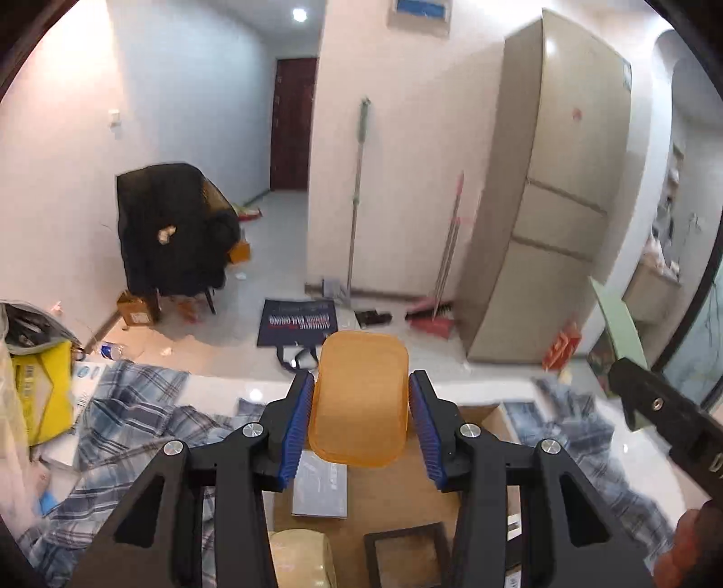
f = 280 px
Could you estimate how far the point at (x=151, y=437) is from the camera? 19.4 centimeters
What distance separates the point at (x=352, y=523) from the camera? 18.8 centimeters
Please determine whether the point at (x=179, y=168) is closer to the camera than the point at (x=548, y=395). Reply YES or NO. NO
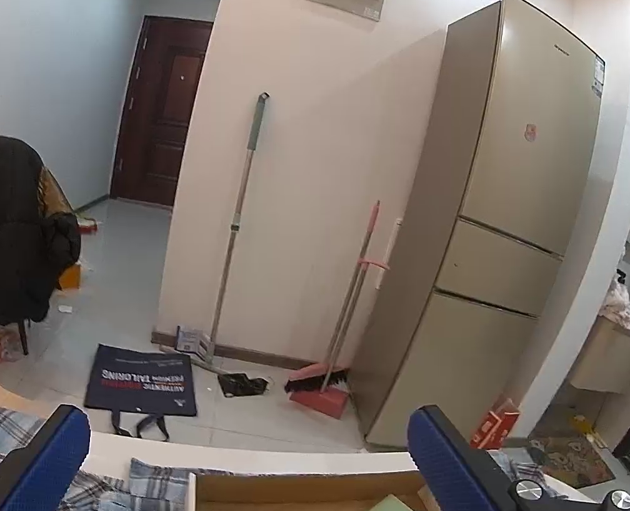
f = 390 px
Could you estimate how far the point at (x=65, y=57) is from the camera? 211.6 centimeters
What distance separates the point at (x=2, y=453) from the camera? 20.3 centimeters
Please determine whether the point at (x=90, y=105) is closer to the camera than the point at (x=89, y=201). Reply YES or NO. YES
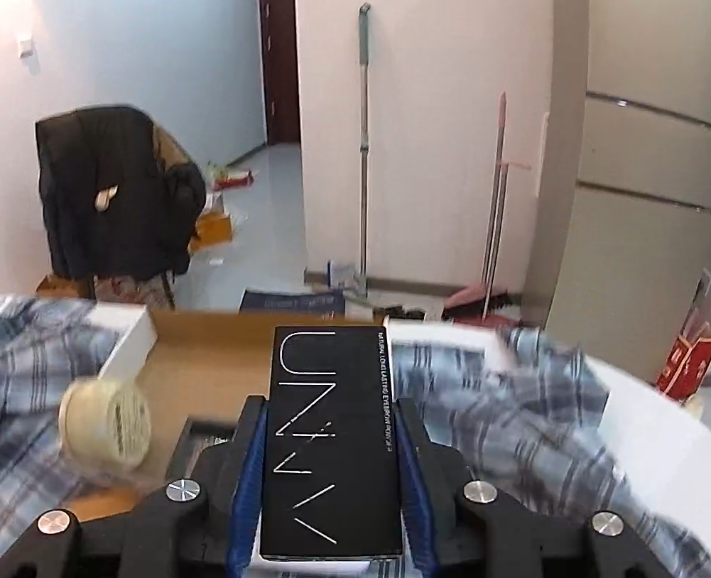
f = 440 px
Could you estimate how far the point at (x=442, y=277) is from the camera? 181.2 centimeters
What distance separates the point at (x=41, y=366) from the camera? 35.1 centimeters
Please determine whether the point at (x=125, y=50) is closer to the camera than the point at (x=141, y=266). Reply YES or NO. NO
